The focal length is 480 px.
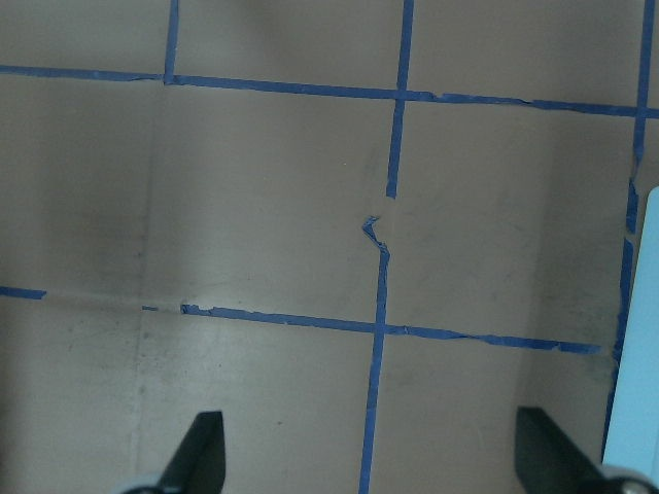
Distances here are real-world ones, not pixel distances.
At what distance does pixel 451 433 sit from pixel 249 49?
444 mm

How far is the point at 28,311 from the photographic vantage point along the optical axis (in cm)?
51.7

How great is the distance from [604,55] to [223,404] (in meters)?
0.523

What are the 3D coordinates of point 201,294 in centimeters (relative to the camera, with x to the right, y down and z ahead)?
(-14.1, 5.4, 50.1)

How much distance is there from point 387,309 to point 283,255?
12.0 centimetres

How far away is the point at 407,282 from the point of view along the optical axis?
48.5 cm

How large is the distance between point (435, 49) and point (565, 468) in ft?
1.440

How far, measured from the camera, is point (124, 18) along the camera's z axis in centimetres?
49.6

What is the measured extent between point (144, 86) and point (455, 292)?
386 mm

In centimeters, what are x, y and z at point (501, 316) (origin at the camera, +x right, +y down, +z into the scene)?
(16.7, 7.3, 47.9)

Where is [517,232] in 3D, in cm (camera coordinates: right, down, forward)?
(18.1, -1.2, 47.5)

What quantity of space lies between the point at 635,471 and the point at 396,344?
9.45 inches

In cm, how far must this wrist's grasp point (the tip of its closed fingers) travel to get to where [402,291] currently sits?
33.1

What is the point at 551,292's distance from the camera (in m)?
0.474

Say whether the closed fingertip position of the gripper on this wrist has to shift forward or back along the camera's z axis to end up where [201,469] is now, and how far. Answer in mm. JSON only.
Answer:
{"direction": "back", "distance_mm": 39}

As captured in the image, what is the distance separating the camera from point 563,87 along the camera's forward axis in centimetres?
46.6

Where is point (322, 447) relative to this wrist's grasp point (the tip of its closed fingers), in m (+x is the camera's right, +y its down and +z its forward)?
(-0.024, 0.153, 0.338)

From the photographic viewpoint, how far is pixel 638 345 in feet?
1.506

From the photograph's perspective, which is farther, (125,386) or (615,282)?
(125,386)

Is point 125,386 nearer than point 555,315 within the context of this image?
No

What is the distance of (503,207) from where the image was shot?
0.475 m

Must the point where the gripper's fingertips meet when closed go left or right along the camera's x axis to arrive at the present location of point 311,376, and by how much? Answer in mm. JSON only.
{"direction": "left", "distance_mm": 36}

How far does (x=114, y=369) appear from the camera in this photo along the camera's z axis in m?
0.511

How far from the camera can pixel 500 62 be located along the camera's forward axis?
470mm
